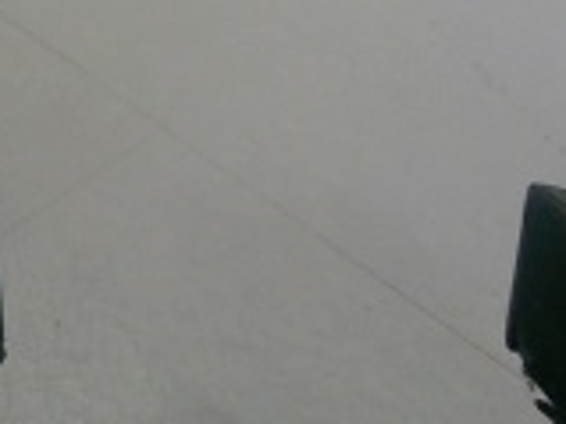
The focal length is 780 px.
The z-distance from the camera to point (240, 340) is 15.9 cm.
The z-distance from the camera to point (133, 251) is 16.9 cm.
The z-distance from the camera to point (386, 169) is 19.9 cm.
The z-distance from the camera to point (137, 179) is 18.3 cm.
